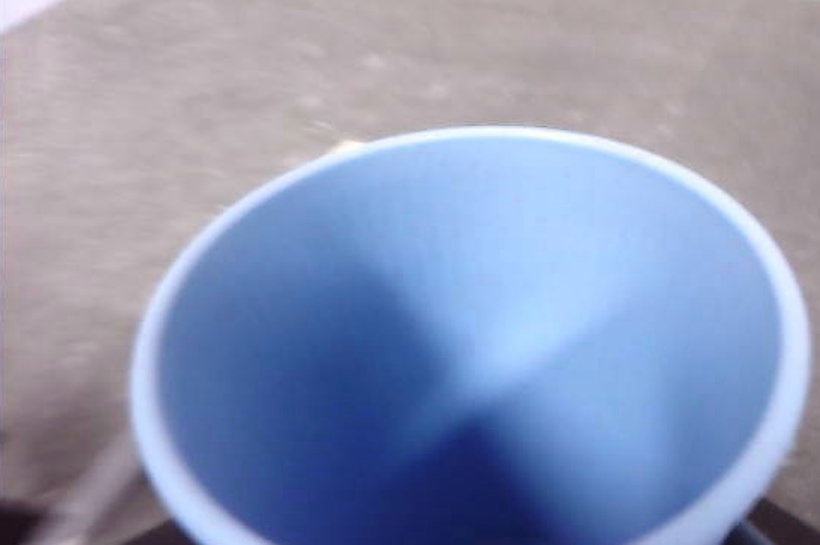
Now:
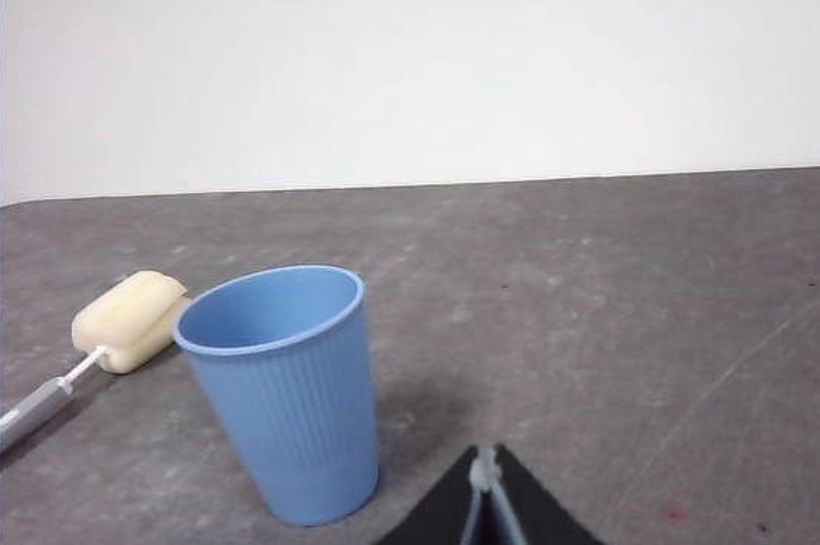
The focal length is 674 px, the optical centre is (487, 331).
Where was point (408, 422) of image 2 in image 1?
hidden
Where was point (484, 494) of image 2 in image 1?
on the gripper
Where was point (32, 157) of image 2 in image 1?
out of view
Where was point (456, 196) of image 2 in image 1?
[734, 13]
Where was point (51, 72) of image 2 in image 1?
out of view
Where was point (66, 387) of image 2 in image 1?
hidden
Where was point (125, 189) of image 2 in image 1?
out of view
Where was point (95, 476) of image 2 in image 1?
hidden
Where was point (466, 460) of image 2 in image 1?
on the gripper
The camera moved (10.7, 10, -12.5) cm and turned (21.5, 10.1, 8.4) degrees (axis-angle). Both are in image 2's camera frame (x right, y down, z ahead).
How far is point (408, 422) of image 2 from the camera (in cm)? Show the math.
Same point in image 1: hidden, so can't triangulate
Depth ≈ 39.4 cm
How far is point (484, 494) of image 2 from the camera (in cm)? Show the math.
Same point in image 1: it moves with the camera, so can't triangulate
Depth ≈ 11.2 cm
